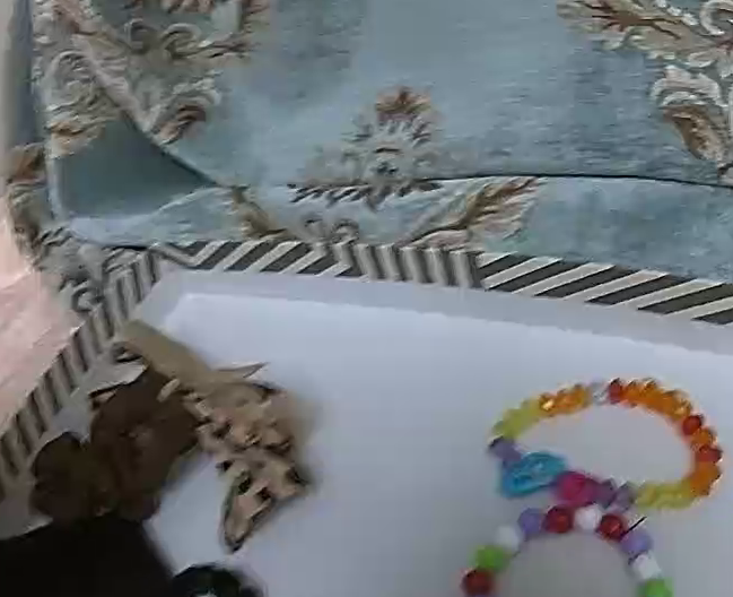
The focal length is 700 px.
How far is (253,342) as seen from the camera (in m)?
0.327

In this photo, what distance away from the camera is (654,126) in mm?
283

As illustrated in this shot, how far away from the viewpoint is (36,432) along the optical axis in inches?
11.85

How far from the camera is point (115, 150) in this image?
42.4 centimetres

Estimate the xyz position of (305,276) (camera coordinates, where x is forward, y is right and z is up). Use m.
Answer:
(0.323, -0.028, 0.011)

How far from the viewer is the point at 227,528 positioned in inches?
9.69

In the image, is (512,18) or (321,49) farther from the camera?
(321,49)

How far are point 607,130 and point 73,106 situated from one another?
314 mm

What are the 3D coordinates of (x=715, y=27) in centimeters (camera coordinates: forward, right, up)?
(26.0, 14.2, 12.6)

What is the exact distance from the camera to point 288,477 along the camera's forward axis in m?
0.242

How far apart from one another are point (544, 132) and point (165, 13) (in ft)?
0.781

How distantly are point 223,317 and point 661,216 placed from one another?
21.4cm

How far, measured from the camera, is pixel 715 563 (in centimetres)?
18.4

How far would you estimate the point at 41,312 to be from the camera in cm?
43.2

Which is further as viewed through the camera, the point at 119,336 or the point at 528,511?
the point at 119,336

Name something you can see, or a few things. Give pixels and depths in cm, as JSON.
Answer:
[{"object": "brown scrunchie", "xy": [165, 435], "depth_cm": 26.6}, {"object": "black cloth", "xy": [29, 594], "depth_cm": 21.1}]

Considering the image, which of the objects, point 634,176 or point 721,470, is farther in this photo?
point 634,176

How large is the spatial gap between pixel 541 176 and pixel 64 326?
0.287 meters
